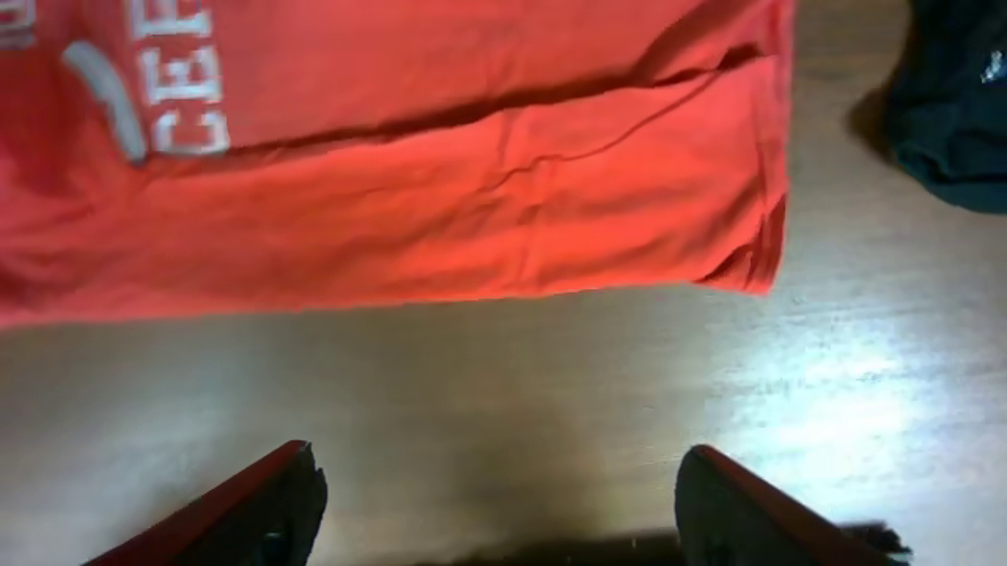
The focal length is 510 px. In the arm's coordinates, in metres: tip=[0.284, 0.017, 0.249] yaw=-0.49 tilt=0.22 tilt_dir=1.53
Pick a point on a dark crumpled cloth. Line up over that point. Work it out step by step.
Dark crumpled cloth: pixel (960, 109)
Spot straight below the gripper: (538, 248)
Error right in the picture ≈ 0.233 m
Error up in the picture ≈ 0.088 m
Picture right, in the arm's axes = (cos(yaw), sin(yaw)) = (cos(-0.49), sin(-0.49)) = (0.882, -0.471)
Picture up, in the arm's axes = (-sin(yaw), cos(yaw)) = (0.471, 0.882)
Move = error right * picture right + error up * picture up = 0.233 * (0.882, -0.471) + 0.088 * (0.471, 0.882) = (0.247, -0.032) m
Target = tip + move = (0.284, 0.017) + (0.247, -0.032) = (0.531, -0.015) m
Distance to move = sqrt(0.247^2 + (-0.032)^2) = 0.249 m
Lined up before the move (within 0.02 m)? 0.249 >= 0.02, so no
